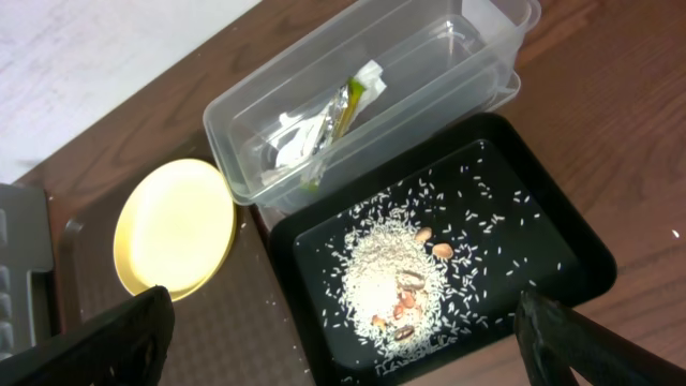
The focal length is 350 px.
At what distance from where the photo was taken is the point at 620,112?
0.335m

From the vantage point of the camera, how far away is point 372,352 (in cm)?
33.7

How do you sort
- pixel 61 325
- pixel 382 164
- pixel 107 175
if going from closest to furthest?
pixel 382 164
pixel 61 325
pixel 107 175

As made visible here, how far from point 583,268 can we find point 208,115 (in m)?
0.386

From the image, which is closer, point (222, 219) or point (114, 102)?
point (222, 219)

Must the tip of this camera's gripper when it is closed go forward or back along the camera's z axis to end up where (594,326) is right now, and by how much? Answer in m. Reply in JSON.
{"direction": "back", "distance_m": 0.023}

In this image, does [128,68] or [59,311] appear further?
[128,68]

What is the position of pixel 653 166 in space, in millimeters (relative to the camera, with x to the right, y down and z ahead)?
(284, -22, 312)

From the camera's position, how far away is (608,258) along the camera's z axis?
0.932ft

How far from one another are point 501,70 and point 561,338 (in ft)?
1.041

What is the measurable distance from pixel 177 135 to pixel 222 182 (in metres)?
0.140

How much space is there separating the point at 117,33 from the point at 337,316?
494mm

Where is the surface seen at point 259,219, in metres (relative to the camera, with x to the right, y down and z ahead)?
(-0.097, 0.034, 0.422)

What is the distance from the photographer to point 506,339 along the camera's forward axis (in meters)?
0.307

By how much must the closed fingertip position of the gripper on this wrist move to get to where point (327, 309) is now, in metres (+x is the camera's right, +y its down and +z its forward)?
(-0.013, 0.089, 0.269)

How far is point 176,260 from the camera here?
0.439 metres

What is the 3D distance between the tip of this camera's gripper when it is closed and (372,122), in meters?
0.224

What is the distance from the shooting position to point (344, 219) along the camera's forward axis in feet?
1.272

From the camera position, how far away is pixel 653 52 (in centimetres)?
34.2

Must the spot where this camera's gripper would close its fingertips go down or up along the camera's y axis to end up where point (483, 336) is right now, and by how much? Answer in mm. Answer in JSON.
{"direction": "down", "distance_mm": 95}

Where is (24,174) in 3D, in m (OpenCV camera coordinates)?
(-0.553, -0.030, 0.603)

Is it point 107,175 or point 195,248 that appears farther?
point 107,175

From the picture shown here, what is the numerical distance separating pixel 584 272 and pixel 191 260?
41.9cm

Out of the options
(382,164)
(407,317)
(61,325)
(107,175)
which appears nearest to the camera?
(407,317)

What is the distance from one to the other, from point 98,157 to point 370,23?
47.8 centimetres

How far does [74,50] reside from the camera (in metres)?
0.485

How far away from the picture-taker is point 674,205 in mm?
298
